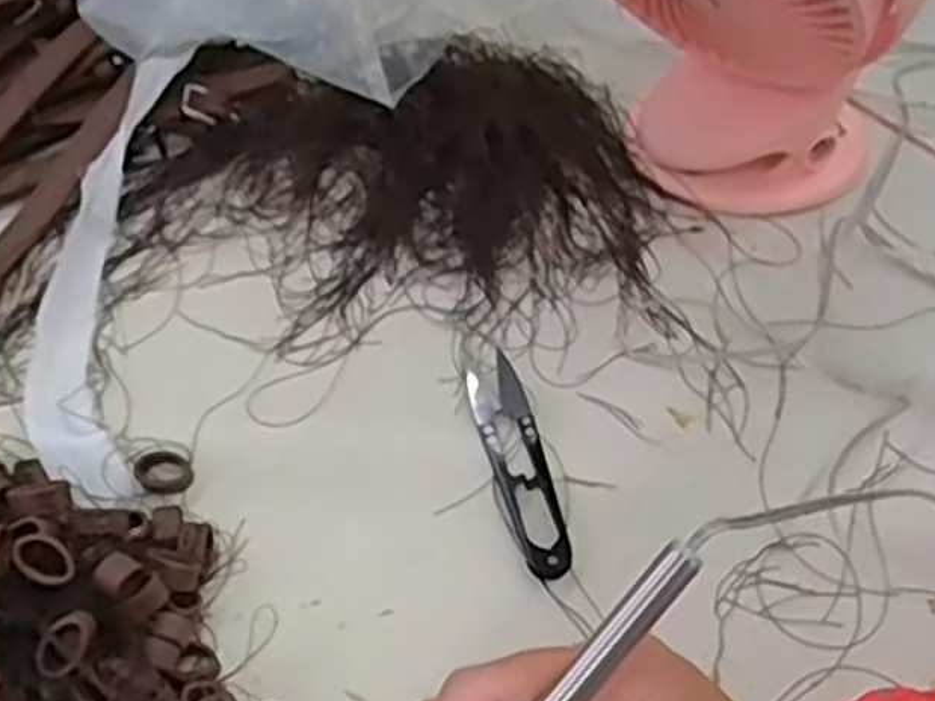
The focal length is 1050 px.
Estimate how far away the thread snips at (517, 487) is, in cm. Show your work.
Endpoints: (495, 350), (567, 572)
Real size ≈ 9.3 cm
Apparent size = sqrt((567 - 495)^2 + (572 - 350)^2) = 233 px
Depth = focal length * real size / apparent size = 1050 * 9.3 / 233 = 41.9 cm
